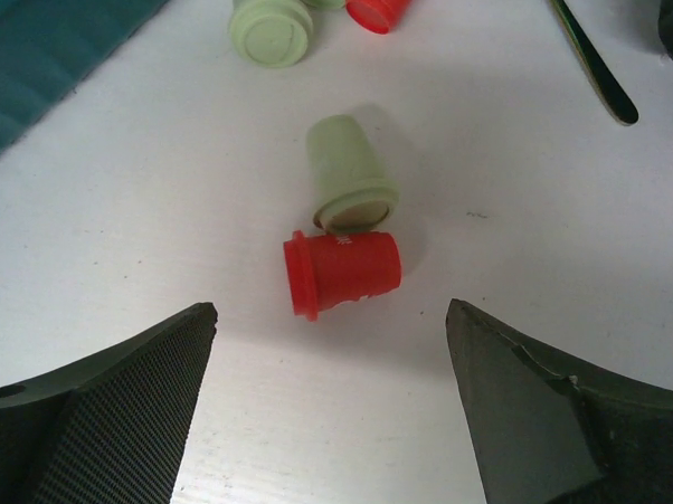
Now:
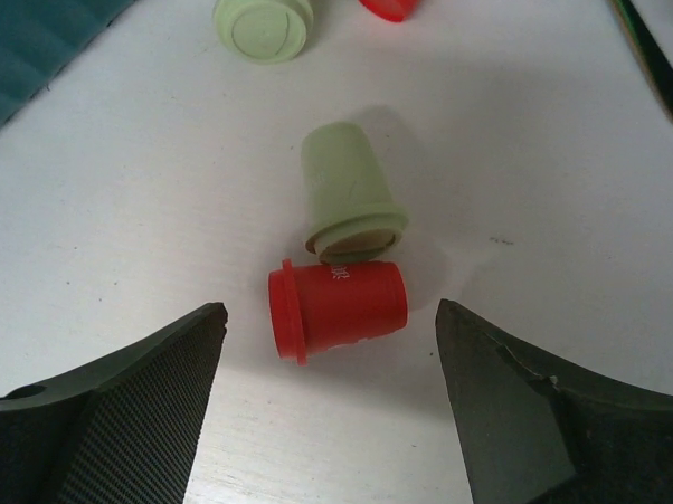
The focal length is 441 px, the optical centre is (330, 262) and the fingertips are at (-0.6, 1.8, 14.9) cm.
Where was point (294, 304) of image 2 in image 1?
[307, 266]
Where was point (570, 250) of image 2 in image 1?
[535, 223]
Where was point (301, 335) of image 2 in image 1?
[314, 293]
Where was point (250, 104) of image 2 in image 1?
[259, 103]
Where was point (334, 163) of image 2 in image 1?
[336, 148]
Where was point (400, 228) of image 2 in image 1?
[394, 201]
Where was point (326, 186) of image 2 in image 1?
[330, 167]
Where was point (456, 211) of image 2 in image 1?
[439, 190]
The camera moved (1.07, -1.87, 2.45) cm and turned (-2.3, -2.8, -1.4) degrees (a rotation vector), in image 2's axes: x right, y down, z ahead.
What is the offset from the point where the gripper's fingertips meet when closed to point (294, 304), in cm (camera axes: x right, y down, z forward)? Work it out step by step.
Match in image 1: (307, 266)
Lens distortion: small
With the camera's turn undone = (307, 266) rotated by (2.3, 2.8, 1.4) degrees = (329, 248)
Parallax in y = 248 - 304 = -56 px
Pixels from centre = 248 - 262 = -14 px
Depth = (focal length · move down - pixels from centre · move ahead) / parallax = (441 · (-1.87) - (-14) · 2.45) / (-56) = (-824.67 - (-34.3)) / (-56) = -790.37 / (-56) = 14.1 cm
Right of the camera = (x - centre x) · depth / focal length = (294 - 330) · 14.1 / 441 = -1.2 cm
Down from the camera = (y - centre y) · depth / focal length = (304 - 262) · 14.1 / 441 = 1.3 cm
From the fingertips = (right, down, depth) - fingertips = (-1.2, 1.3, 14.1) - (-0.6, 1.8, 14.9) = (-0.6, -0.5, -0.8) cm
Is that point where the fingertips would close? yes
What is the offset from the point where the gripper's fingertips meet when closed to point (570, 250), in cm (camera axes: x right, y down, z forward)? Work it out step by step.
Match in image 1: (535, 223)
Lens distortion: small
With the camera's turn undone = (535, 223) rotated by (2.3, 2.8, 1.4) degrees = (564, 209)
Parallax in y = 209 - 250 = -41 px
Pixels from centre = 209 - 262 = -53 px
Depth = (focal length · move down - pixels from centre · move ahead) / parallax = (441 · (-1.87) - (-53) · 2.45) / (-41) = (-824.67 - (-129.85)) / (-41) = -694.82 / (-41) = 16.9 cm
Right of the camera = (x - centre x) · depth / focal length = (570 - 330) · 16.9 / 441 = 9.2 cm
Down from the camera = (y - centre y) · depth / focal length = (250 - 262) · 16.9 / 441 = -0.5 cm
From the fingertips = (right, down, depth) - fingertips = (9.2, -0.5, 16.9) - (-0.6, 1.8, 14.9) = (9.8, -2.3, 2.0) cm
Is that point where the fingertips would close? no
